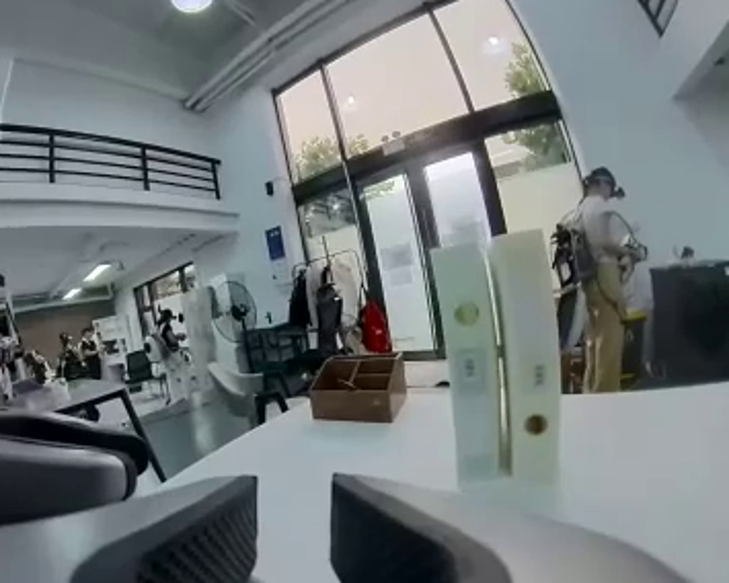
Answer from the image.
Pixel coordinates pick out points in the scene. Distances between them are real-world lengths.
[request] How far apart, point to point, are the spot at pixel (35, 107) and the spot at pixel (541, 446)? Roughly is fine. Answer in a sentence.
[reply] The direct distance between the spot at pixel (35, 107) and the spot at pixel (541, 446) works out to 5.2 metres.
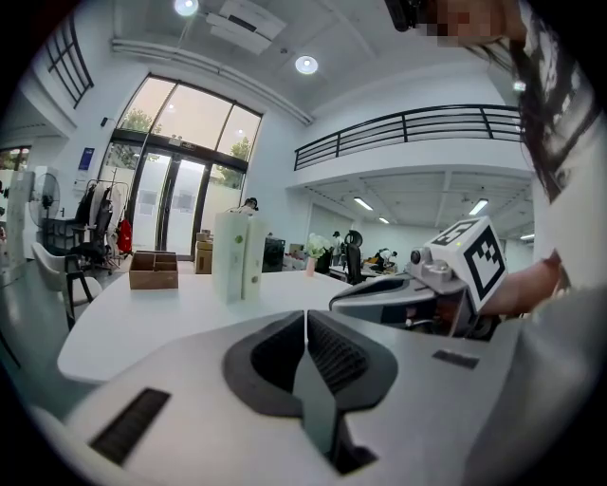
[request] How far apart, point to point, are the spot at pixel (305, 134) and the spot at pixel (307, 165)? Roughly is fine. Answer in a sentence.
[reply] The direct distance between the spot at pixel (305, 134) and the spot at pixel (307, 165) works out to 1.4 metres.
